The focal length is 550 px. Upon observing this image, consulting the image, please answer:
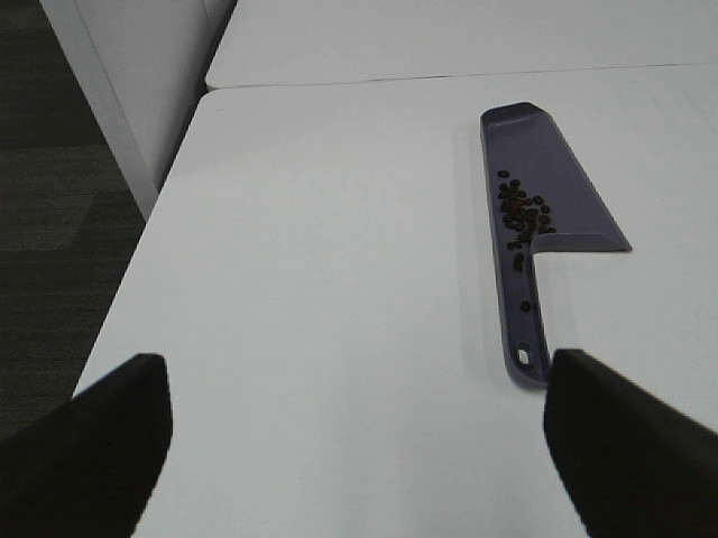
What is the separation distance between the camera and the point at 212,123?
681mm

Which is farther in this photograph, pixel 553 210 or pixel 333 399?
pixel 553 210

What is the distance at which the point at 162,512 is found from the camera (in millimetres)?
369

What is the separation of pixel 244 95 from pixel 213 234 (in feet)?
0.836

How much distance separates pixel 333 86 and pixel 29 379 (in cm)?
103.9

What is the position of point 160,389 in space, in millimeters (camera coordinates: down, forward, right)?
(29, 112, -39)

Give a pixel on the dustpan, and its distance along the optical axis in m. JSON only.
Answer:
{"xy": [560, 185], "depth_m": 0.559}

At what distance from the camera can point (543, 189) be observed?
1.823 feet

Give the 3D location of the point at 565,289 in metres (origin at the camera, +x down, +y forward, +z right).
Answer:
(0.038, 0.466, 0.175)

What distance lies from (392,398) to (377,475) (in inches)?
2.22

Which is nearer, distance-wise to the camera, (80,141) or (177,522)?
(177,522)

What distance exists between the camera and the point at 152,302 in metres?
0.492

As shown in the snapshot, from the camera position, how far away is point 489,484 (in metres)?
0.362

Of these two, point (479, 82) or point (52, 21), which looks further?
point (479, 82)

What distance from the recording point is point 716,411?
0.381 metres

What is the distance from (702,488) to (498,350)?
369mm

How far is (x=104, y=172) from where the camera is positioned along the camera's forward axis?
177.1 centimetres

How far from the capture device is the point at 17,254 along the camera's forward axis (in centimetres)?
154.8
